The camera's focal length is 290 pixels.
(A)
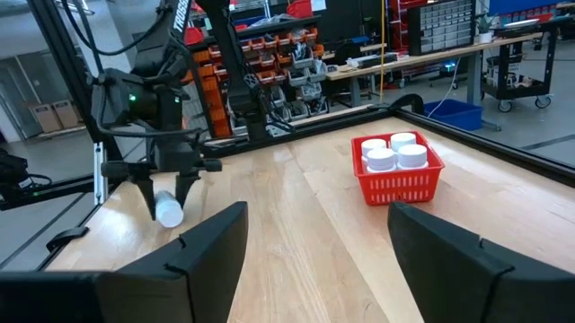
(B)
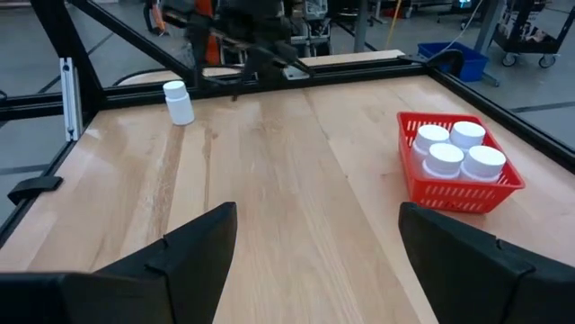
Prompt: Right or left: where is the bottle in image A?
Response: left

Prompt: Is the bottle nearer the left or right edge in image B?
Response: left

